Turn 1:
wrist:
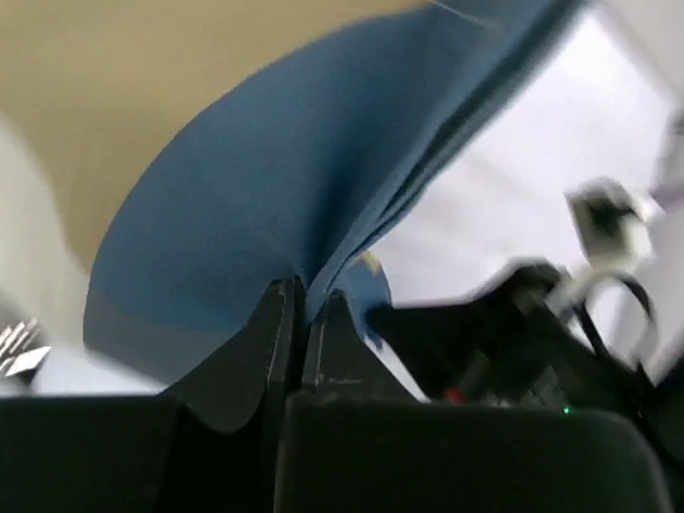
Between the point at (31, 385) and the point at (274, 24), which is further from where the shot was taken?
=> point at (31, 385)
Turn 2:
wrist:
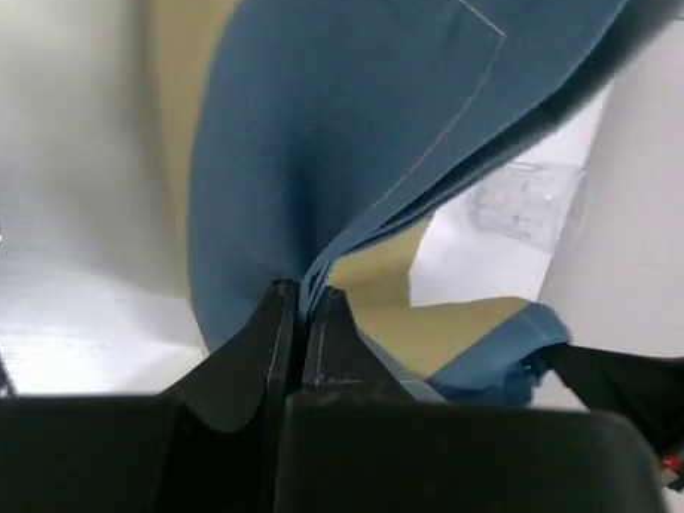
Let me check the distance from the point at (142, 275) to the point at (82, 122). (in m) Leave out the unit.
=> 0.082
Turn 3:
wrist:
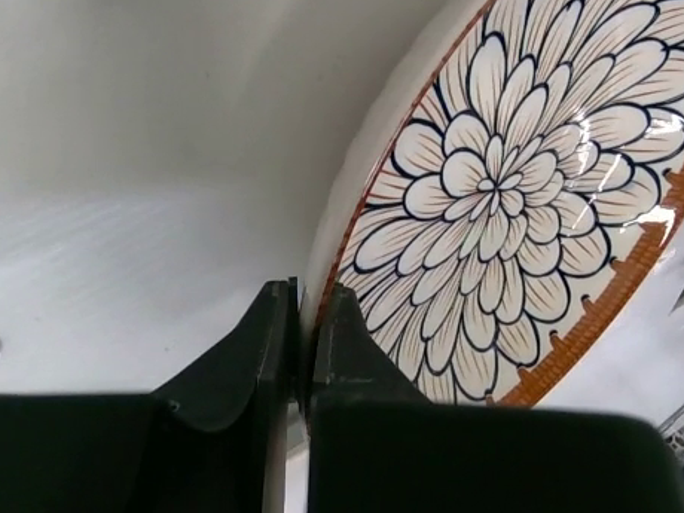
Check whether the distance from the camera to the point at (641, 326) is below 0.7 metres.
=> Yep
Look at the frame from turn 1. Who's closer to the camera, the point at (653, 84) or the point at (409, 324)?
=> point at (409, 324)
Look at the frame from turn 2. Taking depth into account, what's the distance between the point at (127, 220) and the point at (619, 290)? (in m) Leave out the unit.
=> 0.739
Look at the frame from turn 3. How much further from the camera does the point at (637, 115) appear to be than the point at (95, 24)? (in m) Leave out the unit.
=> 0.083
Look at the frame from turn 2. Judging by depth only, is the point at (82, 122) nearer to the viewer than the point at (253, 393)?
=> Nope
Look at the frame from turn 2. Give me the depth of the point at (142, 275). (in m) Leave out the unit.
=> 0.285
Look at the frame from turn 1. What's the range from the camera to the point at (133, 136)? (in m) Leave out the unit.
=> 0.304
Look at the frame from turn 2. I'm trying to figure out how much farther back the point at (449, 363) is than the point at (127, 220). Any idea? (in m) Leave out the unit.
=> 0.078
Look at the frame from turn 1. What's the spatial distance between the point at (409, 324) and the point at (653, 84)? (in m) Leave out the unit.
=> 0.589
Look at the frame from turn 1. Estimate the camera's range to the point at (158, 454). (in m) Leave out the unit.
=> 0.042
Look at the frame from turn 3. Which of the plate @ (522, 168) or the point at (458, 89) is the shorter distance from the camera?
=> point at (458, 89)
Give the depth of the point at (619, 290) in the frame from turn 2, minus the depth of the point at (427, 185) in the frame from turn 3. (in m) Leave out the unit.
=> 0.648
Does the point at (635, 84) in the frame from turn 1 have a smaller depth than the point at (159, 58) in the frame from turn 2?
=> Nope
